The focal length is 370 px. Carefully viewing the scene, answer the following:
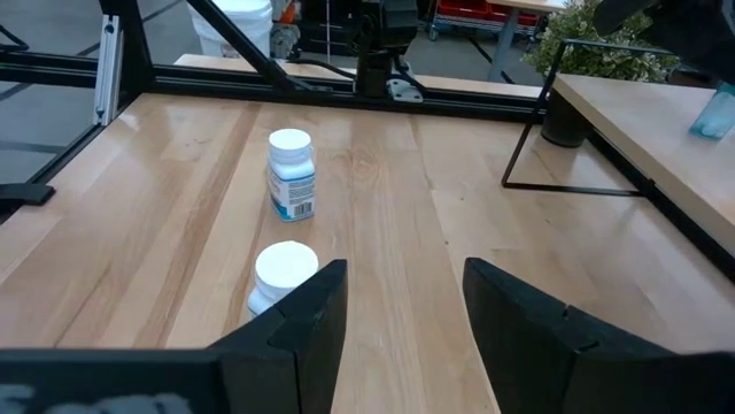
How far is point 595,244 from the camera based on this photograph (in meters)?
0.41

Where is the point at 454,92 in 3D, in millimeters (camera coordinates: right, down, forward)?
(148, -203, 648)

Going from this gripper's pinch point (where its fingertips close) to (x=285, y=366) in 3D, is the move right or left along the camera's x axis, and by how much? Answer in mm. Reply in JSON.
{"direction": "left", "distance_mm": 23}

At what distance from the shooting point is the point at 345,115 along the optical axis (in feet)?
1.92

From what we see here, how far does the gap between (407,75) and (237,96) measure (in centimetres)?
28.3

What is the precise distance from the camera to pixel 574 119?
21.88 inches

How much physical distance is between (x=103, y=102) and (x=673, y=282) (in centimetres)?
71.3

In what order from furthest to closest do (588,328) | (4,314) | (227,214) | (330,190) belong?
(330,190) > (227,214) > (4,314) > (588,328)

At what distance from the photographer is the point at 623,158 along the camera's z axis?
543 millimetres

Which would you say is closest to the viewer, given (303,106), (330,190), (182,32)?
(330,190)

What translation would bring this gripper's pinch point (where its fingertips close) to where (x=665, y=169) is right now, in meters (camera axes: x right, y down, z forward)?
(0.190, -0.045, 0.141)

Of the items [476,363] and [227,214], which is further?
[227,214]

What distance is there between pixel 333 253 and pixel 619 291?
11.04 inches

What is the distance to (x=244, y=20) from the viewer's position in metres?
1.85

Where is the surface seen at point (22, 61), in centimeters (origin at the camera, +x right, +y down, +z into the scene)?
(-52.7, -22.4, 56.1)

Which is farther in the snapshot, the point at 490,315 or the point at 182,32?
the point at 182,32

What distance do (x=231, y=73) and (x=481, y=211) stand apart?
458 mm

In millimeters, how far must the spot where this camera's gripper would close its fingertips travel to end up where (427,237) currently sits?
284

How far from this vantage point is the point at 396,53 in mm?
575

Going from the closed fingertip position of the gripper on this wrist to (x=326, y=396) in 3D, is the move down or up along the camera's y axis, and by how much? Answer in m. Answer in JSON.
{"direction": "down", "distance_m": 0.022}

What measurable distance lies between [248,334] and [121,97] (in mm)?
610

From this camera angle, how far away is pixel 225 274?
12.74 inches

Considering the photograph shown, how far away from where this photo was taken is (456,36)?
3.86m

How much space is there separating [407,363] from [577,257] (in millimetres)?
230

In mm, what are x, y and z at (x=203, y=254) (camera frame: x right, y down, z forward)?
(-151, 41, 338)

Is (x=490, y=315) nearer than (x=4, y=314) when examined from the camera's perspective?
Yes

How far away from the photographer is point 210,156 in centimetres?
45.8
